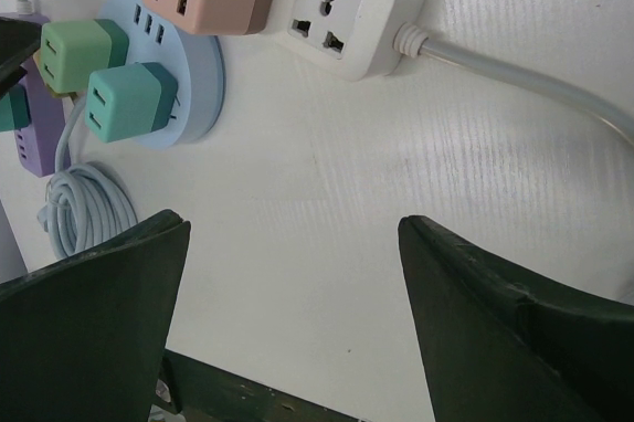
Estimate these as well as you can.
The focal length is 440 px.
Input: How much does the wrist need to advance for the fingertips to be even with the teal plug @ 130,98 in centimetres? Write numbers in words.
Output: Eleven centimetres.
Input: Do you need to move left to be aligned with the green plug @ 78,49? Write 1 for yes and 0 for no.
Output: 1
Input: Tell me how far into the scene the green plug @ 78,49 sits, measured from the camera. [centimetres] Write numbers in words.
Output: Twenty-six centimetres.
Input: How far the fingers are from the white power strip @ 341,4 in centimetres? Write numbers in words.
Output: Ten centimetres.
